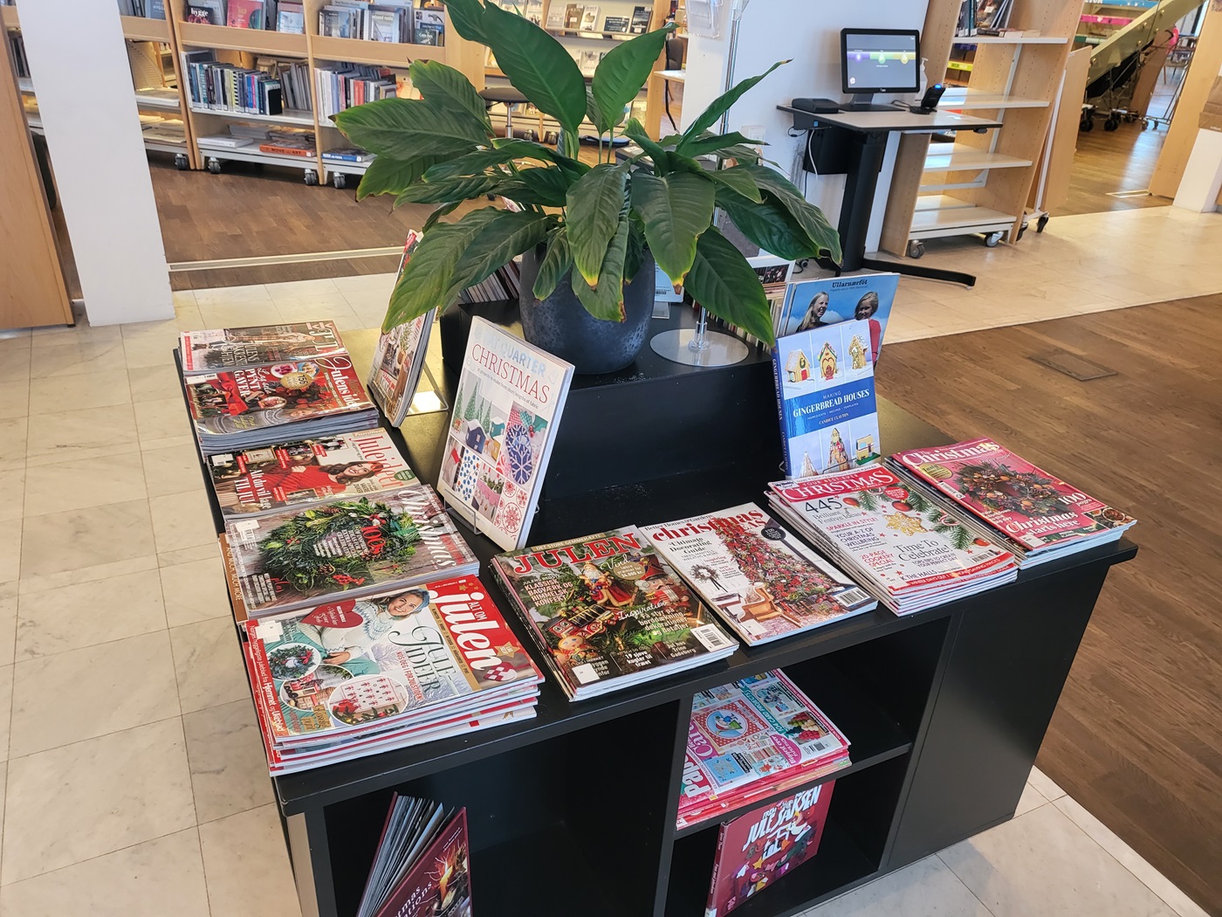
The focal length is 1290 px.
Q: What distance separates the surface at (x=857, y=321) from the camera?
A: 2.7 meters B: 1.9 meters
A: B
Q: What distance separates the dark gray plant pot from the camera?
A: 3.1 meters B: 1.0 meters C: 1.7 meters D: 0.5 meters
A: C
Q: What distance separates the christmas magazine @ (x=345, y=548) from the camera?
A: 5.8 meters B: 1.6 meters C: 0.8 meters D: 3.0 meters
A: B
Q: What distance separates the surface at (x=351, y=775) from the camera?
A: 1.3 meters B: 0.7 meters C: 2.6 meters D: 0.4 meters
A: A
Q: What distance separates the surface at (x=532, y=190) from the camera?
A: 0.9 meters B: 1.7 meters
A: B
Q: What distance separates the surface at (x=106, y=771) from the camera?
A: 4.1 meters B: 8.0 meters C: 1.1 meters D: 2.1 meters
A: D
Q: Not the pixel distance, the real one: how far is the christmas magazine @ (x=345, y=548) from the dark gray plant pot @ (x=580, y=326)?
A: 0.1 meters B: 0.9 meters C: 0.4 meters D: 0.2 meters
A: C
